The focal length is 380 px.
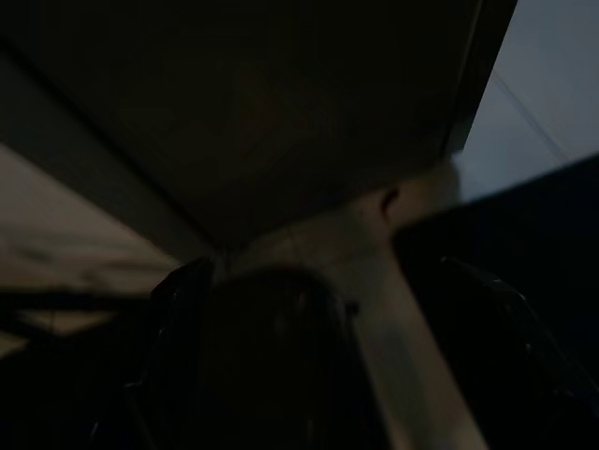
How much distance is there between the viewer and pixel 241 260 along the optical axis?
0.823 metres

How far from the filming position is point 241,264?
32.28 inches

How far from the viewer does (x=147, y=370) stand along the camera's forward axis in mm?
67

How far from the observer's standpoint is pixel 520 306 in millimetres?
78

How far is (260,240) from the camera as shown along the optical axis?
826mm

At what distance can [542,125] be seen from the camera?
2.291 feet

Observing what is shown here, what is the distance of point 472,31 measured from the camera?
0.452 meters

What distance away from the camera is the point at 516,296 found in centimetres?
8.1

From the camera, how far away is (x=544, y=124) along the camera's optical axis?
0.698 m

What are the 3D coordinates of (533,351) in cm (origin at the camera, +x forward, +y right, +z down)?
(6.8, 4.2, 2.3)
